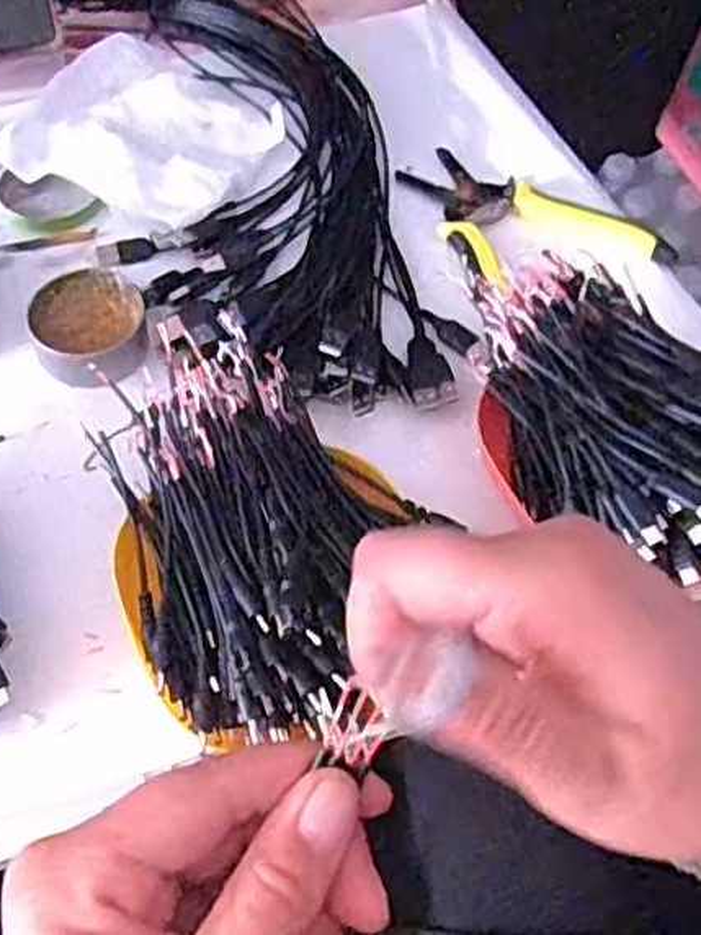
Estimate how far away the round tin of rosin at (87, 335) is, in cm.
51.4
